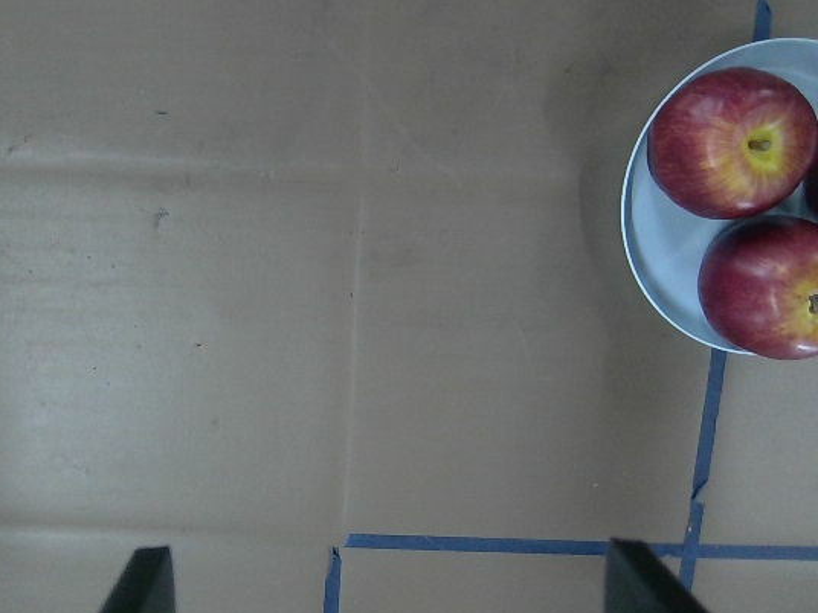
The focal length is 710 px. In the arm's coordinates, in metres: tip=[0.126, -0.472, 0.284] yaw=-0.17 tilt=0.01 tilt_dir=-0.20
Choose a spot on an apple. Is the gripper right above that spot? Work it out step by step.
Apple: pixel (734, 136)
Where the gripper would land: (348, 346)
Gap right in the picture ≈ 0.195 m
Gap up in the picture ≈ 0.115 m
Picture right, in the arm's axes = (cos(yaw), sin(yaw)) = (cos(-0.17), sin(-0.17)) = (0.986, -0.169)
Picture up, in the arm's axes = (-sin(yaw), cos(yaw)) = (0.169, 0.986)
Move = gap right * picture right + gap up * picture up = 0.195 * (0.986, -0.169) + 0.115 * (0.169, 0.986) = (0.212, 0.080) m
Target = tip + move = (0.126, -0.472) + (0.212, 0.080) = (0.338, -0.392) m
Distance to move = sqrt(0.212^2 + 0.080^2) = 0.227 m
Lined up (within 0.02 m)? 0.227 >= 0.02, so no
